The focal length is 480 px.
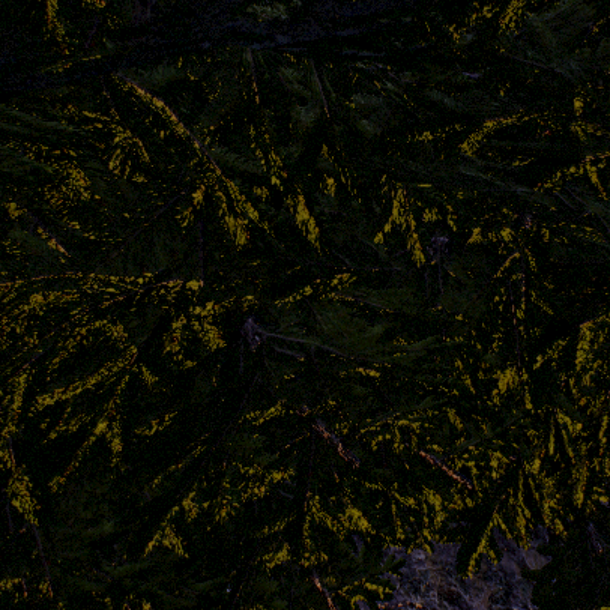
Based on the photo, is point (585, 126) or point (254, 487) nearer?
point (254, 487)

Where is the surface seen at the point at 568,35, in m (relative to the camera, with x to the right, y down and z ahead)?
(1.01, -1.04, 1.65)

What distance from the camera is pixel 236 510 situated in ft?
7.19

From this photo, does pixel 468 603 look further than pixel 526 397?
Yes

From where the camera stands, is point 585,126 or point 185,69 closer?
point 185,69

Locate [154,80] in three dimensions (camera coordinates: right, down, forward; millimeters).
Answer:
(-422, -642, 1343)

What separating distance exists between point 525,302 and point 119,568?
1.73m

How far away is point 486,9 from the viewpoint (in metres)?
1.71

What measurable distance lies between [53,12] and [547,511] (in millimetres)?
3611

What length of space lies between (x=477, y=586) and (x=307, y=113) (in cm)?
393

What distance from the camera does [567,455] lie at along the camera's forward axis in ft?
8.62

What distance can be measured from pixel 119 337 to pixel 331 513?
813 mm

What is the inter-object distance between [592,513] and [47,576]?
3085 millimetres

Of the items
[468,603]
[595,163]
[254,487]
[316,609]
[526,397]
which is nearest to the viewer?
[254,487]

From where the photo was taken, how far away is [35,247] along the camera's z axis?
1595mm

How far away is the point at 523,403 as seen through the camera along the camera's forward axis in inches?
71.3

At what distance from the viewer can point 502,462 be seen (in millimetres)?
3091

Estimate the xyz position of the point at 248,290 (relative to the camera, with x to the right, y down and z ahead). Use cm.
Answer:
(-18, -6, 165)

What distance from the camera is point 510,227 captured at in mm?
2051

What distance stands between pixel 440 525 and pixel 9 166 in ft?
11.1

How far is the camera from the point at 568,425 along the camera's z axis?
263 cm

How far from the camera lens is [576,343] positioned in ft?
6.06

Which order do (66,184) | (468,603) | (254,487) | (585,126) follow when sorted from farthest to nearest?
(468,603) > (66,184) > (585,126) > (254,487)
